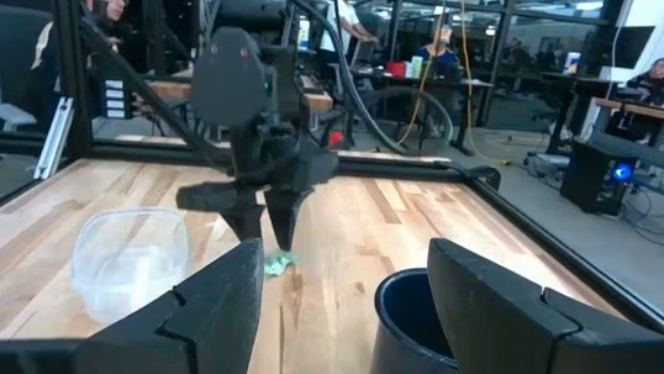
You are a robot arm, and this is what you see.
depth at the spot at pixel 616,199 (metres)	3.10
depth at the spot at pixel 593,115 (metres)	3.74
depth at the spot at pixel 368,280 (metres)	0.43
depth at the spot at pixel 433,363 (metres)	0.18
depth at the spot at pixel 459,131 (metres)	4.33
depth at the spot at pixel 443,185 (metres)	0.78
